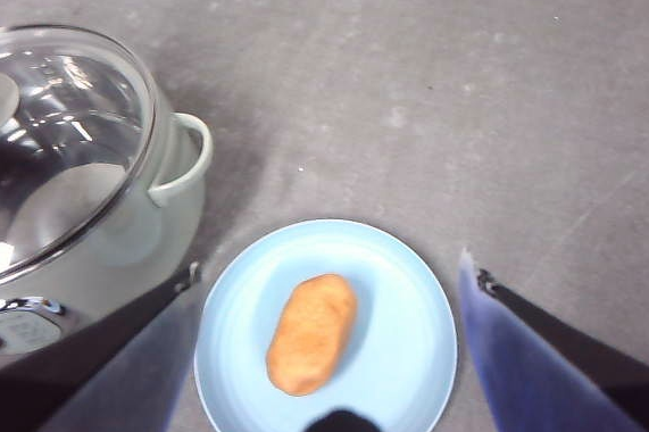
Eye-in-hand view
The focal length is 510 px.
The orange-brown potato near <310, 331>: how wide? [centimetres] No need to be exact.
5
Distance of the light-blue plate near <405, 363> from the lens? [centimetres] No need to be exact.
39
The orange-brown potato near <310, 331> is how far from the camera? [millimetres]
359
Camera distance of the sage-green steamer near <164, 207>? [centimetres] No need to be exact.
38
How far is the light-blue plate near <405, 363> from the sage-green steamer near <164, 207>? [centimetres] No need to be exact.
22
